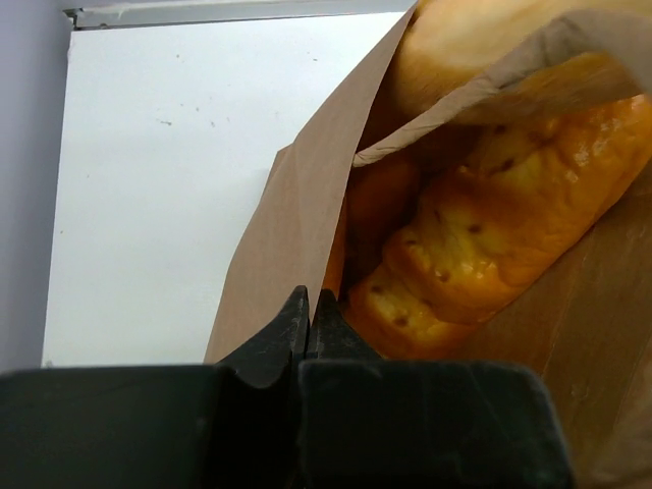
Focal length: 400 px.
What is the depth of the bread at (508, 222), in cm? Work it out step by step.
Physical size ≈ 6.4 cm
Opposite edges: (455, 167), (549, 265)
Size in pixels = √((549 - 455)² + (265 - 167)²) = 136 px
Distance from the camera = focal length · physical size / size in pixels = 400 · 6.4 / 136 = 18.8 cm
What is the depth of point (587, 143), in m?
0.159
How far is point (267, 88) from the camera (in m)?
0.462
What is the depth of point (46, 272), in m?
0.434
